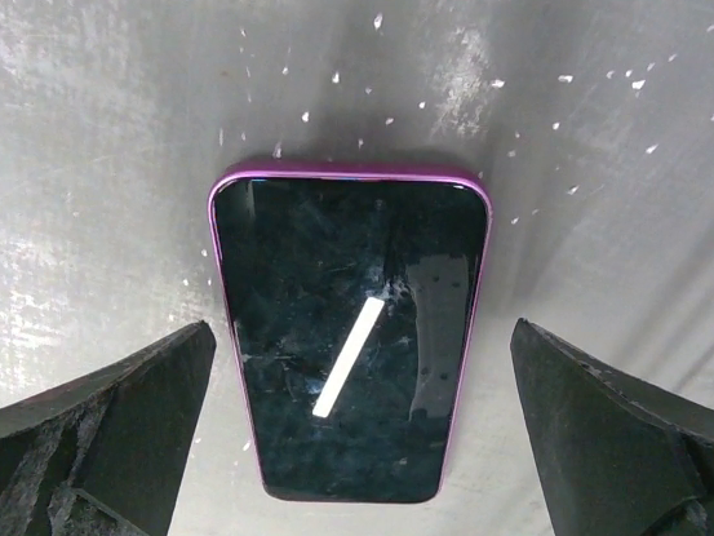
range the phone at (350,329) to the surface at (573,106) = 8.4cm
nearest to cam (the surface at (20,486)|the surface at (573,106)) = The surface at (20,486)
viewer distance to the phone at (350,329) = 14.8cm
camera distance difference the surface at (13,391) vs the surface at (632,14) = 7.3cm
camera-to-surface at (548,362) distance = 12.0cm
distance from the surface at (632,14) to the surface at (127,421) = 13.5cm
